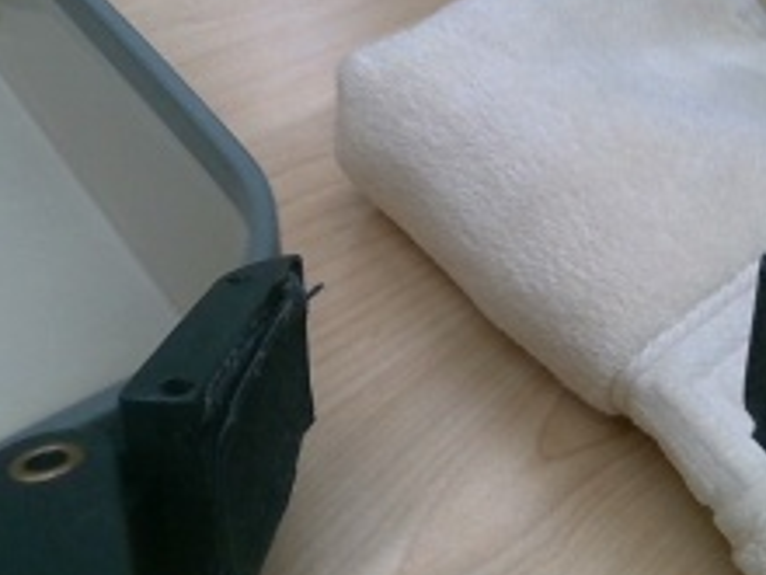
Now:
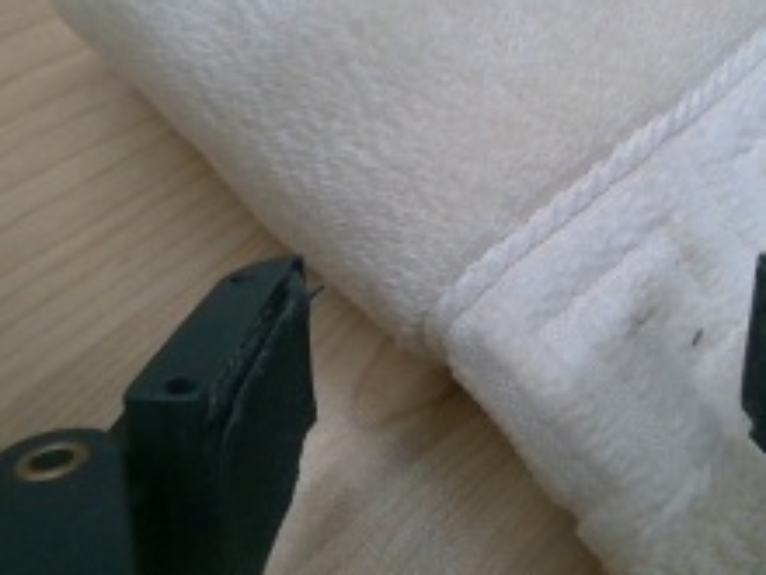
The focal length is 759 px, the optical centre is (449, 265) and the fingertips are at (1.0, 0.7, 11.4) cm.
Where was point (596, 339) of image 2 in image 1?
[728, 392]
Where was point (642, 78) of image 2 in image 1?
[753, 232]
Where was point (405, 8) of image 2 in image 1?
[605, 182]
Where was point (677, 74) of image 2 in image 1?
out of view
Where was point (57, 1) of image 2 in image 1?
[344, 156]
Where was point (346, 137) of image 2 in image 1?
[568, 259]
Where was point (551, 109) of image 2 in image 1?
[698, 249]
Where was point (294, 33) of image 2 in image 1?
[533, 193]
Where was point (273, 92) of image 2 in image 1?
[517, 228]
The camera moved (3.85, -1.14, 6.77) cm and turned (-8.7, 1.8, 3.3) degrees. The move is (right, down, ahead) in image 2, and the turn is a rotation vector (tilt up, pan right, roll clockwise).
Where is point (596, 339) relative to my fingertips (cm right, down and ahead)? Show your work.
Same point in image 1: (728, 392)
Lens distortion: small
Corrected for the turn = (728, 392) rotated by (8.7, -1.8, -3.3) degrees = (701, 260)
Parallax in x = 701 - 596 = 105 px
Pixels from centre = 701 - 449 = 252 px
Depth = (focal length · move right - pixels from centre · move ahead) / parallax = (759 · 3.85 - 252 · 6.77) / 105 = (2922.15 - 1706.04) / 105 = 1216.11 / 105 = 11.6 cm
Right of the camera = (x - centre x) · depth / focal length = (596 - 449) · 11.6 / 759 = 2.2 cm
Down from the camera = (y - centre y) · depth / focal length = (339 - 265) · 11.6 / 759 = 1.1 cm
Offset = (right, down, depth) - fingertips = (2.2, 1.1, 11.6) - (1.0, 0.7, 11.4) = (1.2, 0.4, 0.2) cm
If I closed now, would that point be between the fingertips? yes
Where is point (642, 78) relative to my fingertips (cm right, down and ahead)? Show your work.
Same point in image 1: (753, 232)
Lens distortion: small
Corrected for the turn = (753, 232) rotated by (8.7, -1.8, -3.3) degrees = (726, 99)
Parallax in x = 726 - 642 = 84 px
Pixels from centre = 726 - 449 = 277 px
Depth = (focal length · move right - pixels from centre · move ahead) / parallax = (759 · 3.85 - 277 · 6.77) / 84 = (2922.15 - 1875.29) / 84 = 1046.86 / 84 = 12.5 cm
Right of the camera = (x - centre x) · depth / focal length = (642 - 449) · 12.5 / 759 = 3.2 cm
Down from the camera = (y - centre y) · depth / focal length = (78 - 265) · 12.5 / 759 = -3.1 cm
Offset = (right, down, depth) - fingertips = (3.2, -3.1, 12.5) - (1.0, 0.7, 11.4) = (2.2, -3.8, 1.1) cm
If I closed now, would that point be between the fingertips? no
